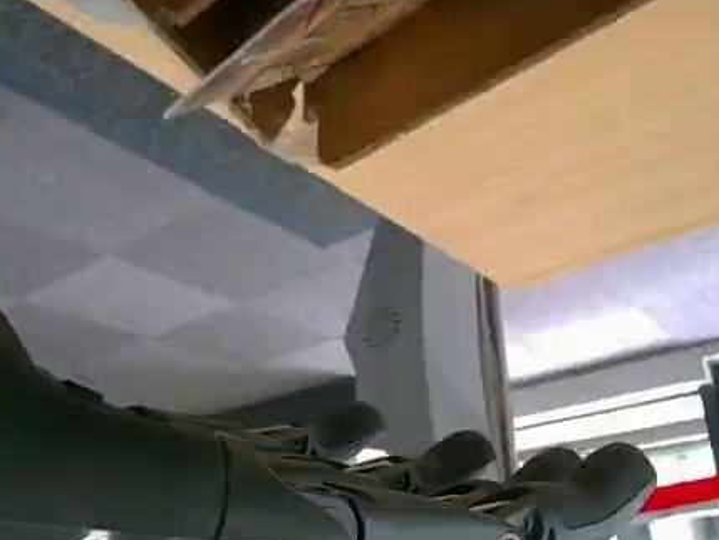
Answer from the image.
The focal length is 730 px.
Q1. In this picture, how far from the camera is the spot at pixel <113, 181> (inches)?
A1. approximately 76.7 inches

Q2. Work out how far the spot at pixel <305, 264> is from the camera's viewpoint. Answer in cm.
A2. approximately 239.3 centimetres

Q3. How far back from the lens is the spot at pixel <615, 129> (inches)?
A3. approximately 17.9 inches

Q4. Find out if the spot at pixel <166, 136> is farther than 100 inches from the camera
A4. nope

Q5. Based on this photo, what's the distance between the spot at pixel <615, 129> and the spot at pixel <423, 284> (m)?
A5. approximately 0.977 metres

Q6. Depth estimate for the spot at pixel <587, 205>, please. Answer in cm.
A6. approximately 54.1 centimetres

